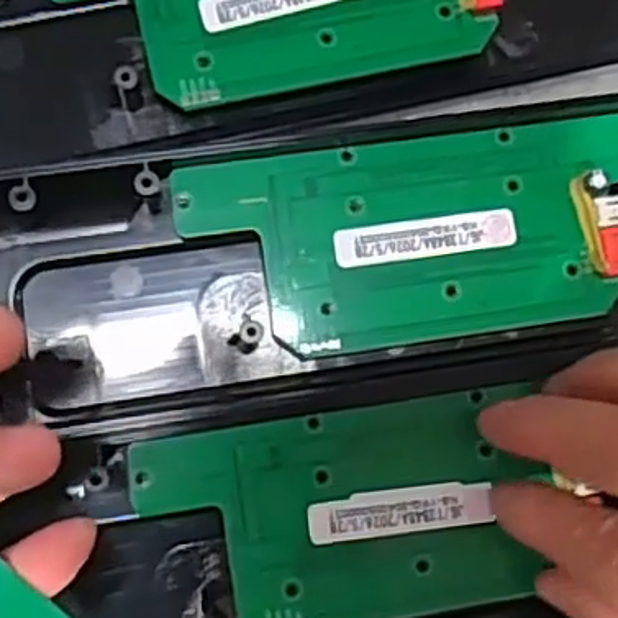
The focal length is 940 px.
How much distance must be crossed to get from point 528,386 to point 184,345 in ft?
0.30

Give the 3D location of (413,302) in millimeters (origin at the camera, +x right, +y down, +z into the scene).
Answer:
(28, -2, 252)

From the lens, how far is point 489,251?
254mm

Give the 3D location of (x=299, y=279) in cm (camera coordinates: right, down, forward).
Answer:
(-0.3, -0.8, 24.8)

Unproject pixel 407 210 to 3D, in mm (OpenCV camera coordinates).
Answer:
(27, -27, 253)

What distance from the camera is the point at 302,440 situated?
24.1cm

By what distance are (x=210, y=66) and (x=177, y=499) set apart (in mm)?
113

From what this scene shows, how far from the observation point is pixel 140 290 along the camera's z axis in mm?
250

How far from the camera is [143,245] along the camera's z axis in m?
0.25

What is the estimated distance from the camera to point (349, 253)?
24.9 centimetres

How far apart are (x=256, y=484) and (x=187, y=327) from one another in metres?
0.05

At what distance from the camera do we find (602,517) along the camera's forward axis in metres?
0.20

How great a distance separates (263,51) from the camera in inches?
9.94

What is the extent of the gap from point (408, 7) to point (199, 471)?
0.14m

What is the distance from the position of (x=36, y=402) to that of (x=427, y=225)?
0.11 meters

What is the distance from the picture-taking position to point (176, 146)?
0.25 metres

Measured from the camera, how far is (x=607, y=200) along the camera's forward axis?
0.25 metres
